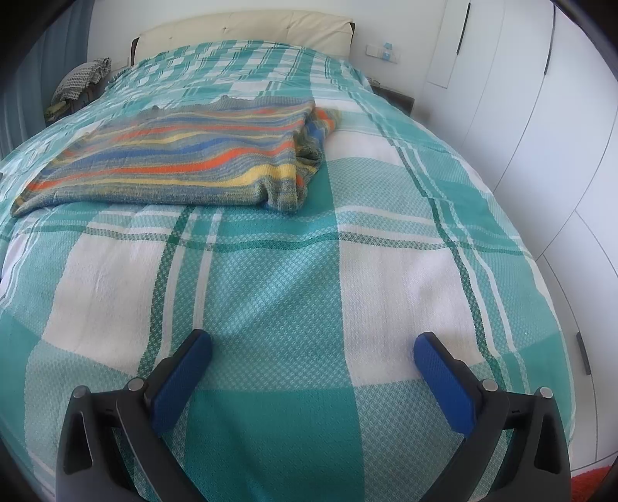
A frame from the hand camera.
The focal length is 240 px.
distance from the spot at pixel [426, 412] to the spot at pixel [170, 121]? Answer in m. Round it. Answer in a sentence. distance from the spot at pixel [426, 412] to the spot at pixel [170, 121] is roughly 0.37 m
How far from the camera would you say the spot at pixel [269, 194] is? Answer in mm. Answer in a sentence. Looking through the camera, the spot at pixel [269, 194] is about 135 mm away.
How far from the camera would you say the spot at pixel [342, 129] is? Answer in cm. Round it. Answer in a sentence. The spot at pixel [342, 129] is at a depth of 25 cm.
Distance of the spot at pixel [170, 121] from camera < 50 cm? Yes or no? yes
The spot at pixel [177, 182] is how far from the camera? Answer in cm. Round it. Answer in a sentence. From the viewpoint of this photo, the spot at pixel [177, 182] is 15 cm away.
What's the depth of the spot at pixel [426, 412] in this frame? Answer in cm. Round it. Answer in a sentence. From the viewpoint of this photo, the spot at pixel [426, 412] is 8 cm away.
